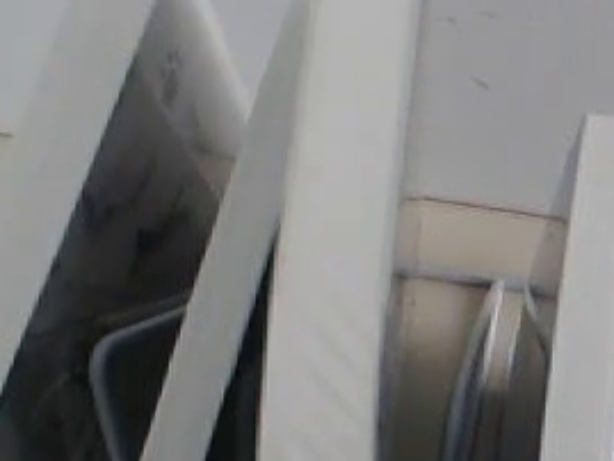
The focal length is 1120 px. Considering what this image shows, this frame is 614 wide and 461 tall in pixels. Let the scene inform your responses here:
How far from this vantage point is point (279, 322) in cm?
9.9

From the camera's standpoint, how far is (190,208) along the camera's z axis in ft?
0.888

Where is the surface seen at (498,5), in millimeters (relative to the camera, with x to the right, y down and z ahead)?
(53, -62, 314)

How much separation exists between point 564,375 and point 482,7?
0.544 ft

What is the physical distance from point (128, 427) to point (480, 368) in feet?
0.564

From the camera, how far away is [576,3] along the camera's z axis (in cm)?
30.5

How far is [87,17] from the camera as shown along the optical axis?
0.758 feet

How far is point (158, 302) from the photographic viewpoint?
0.254 metres

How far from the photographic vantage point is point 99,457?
247 millimetres

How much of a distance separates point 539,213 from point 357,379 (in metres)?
0.333

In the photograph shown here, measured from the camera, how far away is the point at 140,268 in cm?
24.7

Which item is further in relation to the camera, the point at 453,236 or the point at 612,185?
the point at 453,236

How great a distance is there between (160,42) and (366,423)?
0.154 m

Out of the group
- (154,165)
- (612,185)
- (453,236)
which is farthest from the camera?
(453,236)

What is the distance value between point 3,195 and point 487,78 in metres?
0.178

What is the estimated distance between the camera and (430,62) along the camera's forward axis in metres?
0.347

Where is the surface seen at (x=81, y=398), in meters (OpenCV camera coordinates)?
(-0.047, 0.035, 0.232)

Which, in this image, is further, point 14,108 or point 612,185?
point 14,108

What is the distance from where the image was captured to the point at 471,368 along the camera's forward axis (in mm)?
388

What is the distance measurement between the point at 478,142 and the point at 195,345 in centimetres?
21.0

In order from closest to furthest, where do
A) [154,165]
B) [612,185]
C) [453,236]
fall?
[612,185], [154,165], [453,236]

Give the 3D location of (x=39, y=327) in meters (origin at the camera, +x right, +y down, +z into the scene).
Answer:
(-0.050, 0.018, 0.209)
